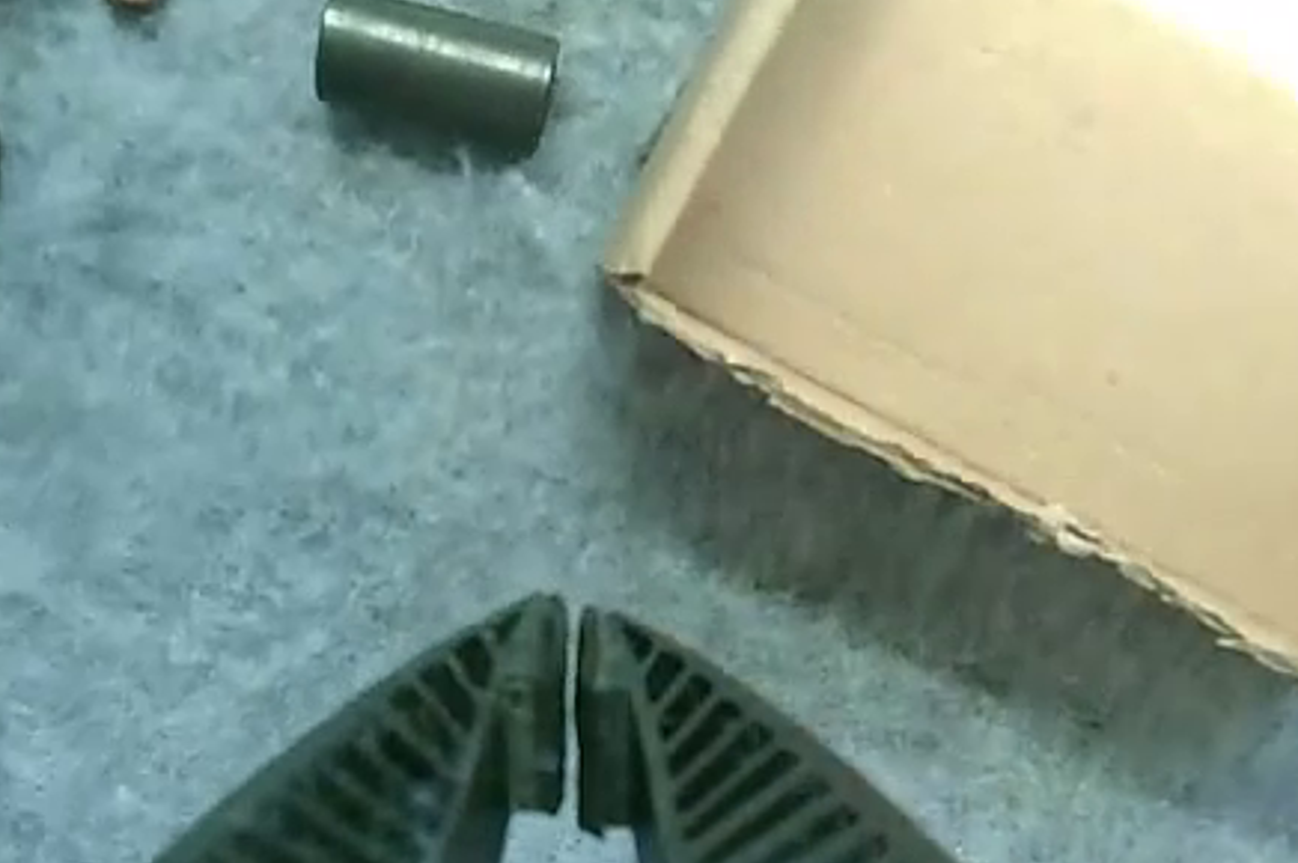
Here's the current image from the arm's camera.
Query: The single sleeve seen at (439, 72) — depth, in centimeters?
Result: 19.7 centimeters
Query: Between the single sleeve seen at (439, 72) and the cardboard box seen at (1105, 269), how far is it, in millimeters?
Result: 113 millimeters
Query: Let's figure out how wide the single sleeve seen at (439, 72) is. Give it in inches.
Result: 0.9 inches
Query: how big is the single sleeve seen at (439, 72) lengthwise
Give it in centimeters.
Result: 3.4 centimeters
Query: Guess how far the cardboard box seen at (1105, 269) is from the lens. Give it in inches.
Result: 8.8 inches
